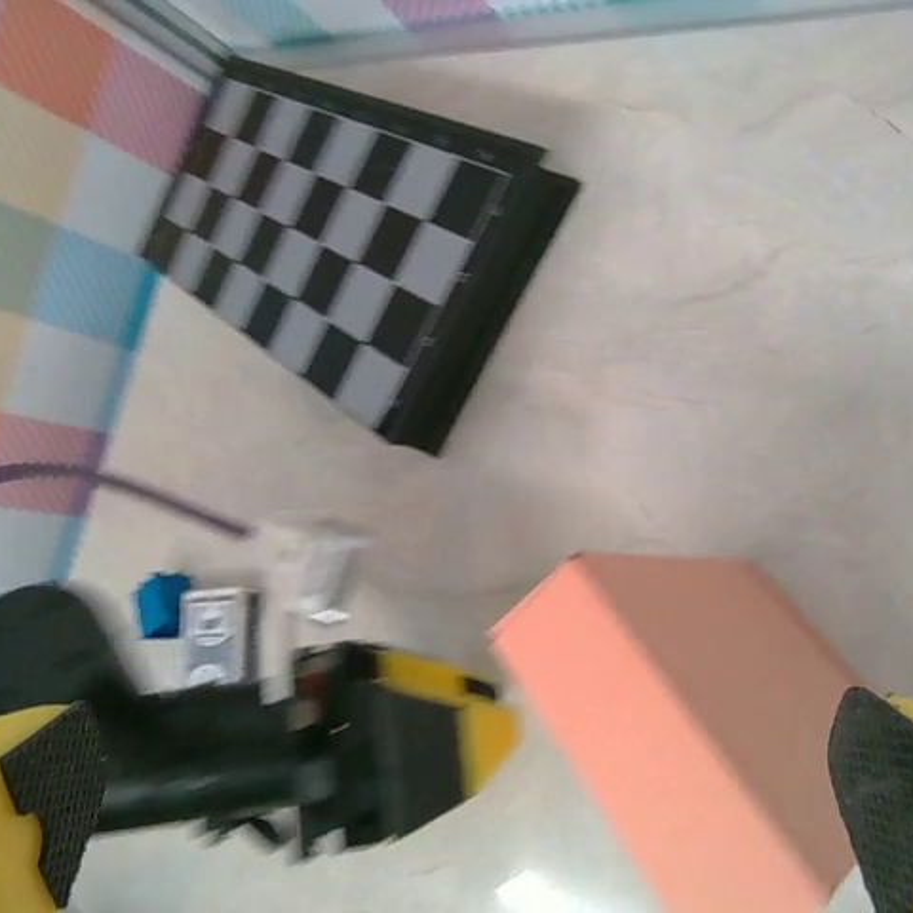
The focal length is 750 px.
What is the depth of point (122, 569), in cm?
63.6
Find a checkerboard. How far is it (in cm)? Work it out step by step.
Position in the image: (347, 227)
Opposite edges: (279, 360), (410, 111)
Size in pixels = √((410 − 279)² + (360 − 111)²) = 281 px
True size ≈ 17.7 cm
Depth = focal length × true size / size in pixels = 750 × 17.7 / 281 = 47.2 cm
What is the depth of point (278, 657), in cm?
50.2
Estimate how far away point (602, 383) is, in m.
0.40
